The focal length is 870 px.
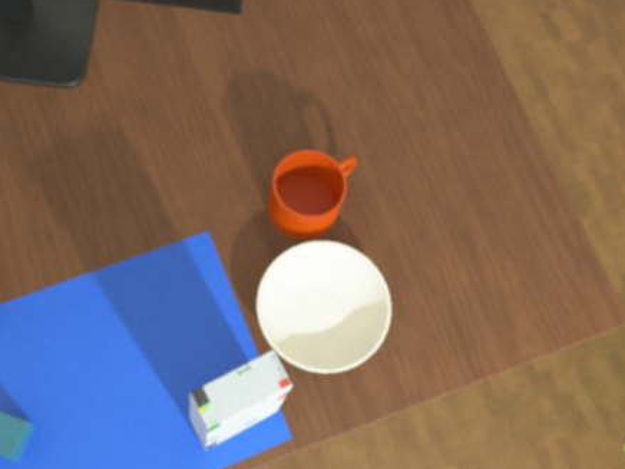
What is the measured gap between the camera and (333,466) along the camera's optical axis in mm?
1793

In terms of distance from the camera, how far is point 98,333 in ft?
3.421

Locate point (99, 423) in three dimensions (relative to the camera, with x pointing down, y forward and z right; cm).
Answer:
(21.7, 100.9, -24.4)

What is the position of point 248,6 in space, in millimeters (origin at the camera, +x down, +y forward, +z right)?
(-325, 1224, -91)

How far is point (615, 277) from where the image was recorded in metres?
2.018

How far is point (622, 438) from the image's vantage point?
189.1 centimetres

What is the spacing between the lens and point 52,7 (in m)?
1.171

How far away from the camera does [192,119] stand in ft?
3.783

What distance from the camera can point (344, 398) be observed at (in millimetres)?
1055

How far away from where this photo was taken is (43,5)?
46.09 inches

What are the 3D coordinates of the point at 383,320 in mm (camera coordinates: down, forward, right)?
(105, 1059, 87)

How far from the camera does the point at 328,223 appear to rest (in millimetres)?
1088

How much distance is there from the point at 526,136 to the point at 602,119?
41.48 inches
